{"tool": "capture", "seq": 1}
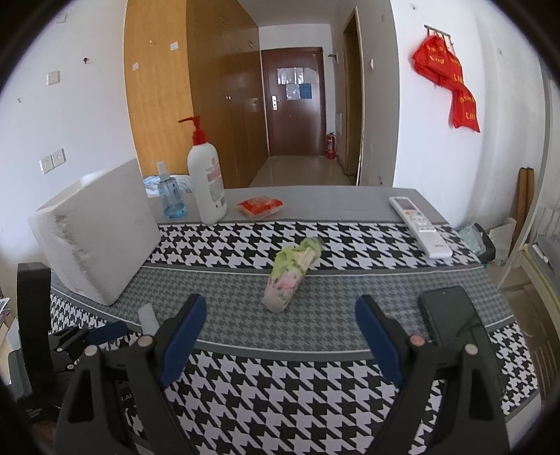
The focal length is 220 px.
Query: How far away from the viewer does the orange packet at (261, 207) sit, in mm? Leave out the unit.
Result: 374
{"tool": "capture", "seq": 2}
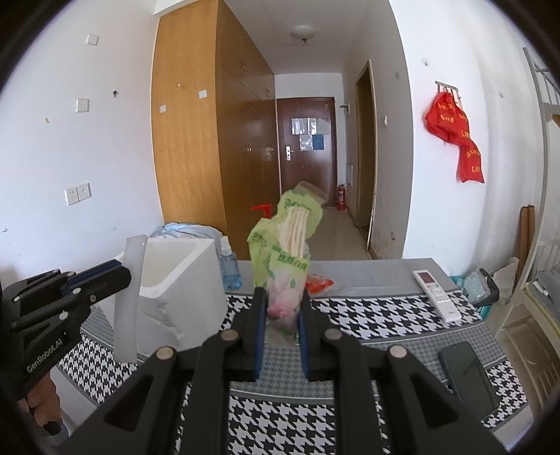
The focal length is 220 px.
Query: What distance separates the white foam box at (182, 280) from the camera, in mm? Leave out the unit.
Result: 260
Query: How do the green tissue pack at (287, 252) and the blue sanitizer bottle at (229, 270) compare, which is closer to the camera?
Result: green tissue pack
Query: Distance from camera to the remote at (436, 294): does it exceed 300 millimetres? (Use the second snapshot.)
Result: Yes.
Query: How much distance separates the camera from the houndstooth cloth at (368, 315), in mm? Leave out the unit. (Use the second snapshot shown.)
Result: 377
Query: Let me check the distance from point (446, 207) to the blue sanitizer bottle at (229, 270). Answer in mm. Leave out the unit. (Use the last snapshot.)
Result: 1432
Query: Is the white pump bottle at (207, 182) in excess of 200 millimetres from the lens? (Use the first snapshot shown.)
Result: Yes.
